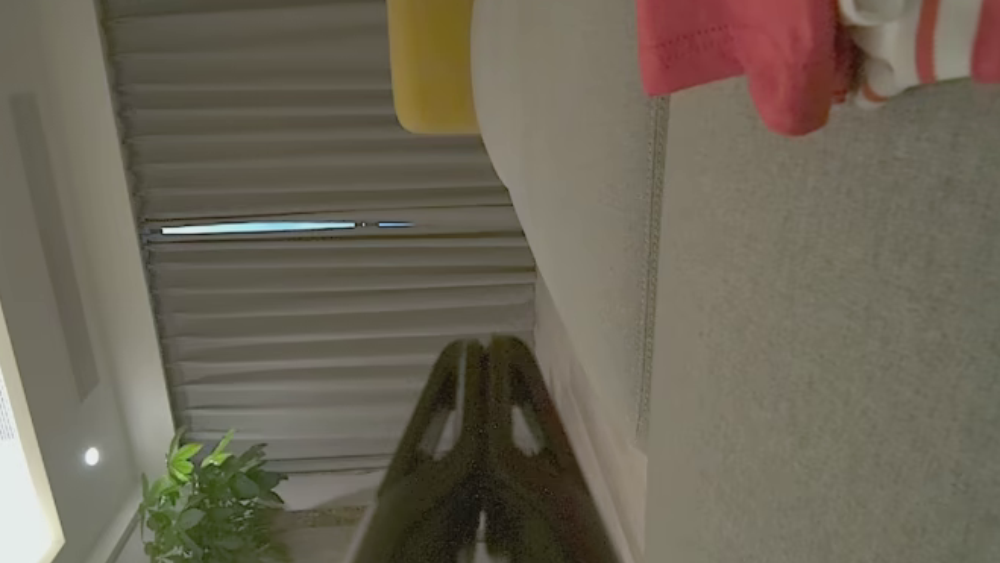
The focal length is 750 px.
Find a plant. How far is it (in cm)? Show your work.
Pixel: (210, 504)
Endpoints: (142, 533), (272, 520)
Span in the image = sqrt((272 - 142)**2 + (533 - 520)**2) = 131 px
Physical span ~ 57.9 cm
Distance = focal length * physical span / span in the image = 750 * 57.9 / 131 = 331.5 cm
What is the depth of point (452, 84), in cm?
274.3
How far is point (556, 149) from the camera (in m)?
0.794
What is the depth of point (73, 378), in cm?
364.4
